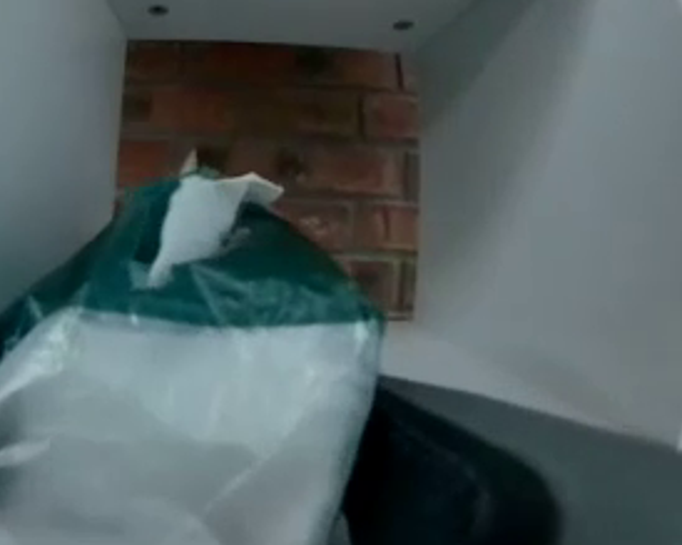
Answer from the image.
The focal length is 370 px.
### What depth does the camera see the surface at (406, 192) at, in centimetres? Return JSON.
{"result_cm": 45.3}

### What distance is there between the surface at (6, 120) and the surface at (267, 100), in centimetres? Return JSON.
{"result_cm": 31.9}

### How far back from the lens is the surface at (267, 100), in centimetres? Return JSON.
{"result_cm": 37.9}

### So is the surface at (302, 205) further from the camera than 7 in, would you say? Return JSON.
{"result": true}

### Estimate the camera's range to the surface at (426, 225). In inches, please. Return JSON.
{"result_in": 13.3}

